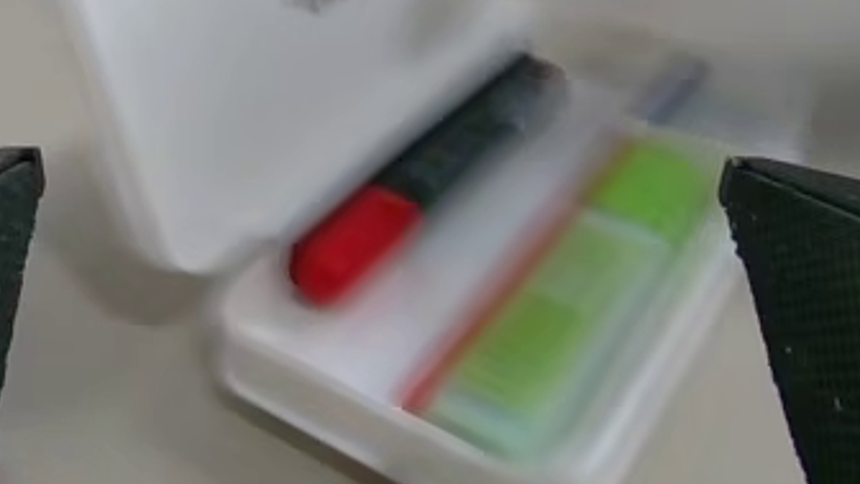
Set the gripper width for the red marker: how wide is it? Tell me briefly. Something like 1.6 cm.
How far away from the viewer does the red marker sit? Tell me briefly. Somewhere near 23.3 cm.
